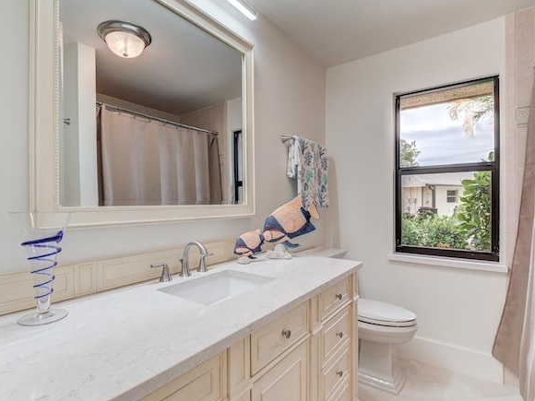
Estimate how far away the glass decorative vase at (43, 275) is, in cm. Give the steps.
Opposite edges: (46, 211), (42, 325)
Real size ≈ 33.7 cm
Apparent size = √((46 - 42)² + (325 - 211)²) = 114 px
Focal length ≈ 290 px
Distance = focal length · real size / apparent size = 290 · 33.7 / 114 = 85.7 cm
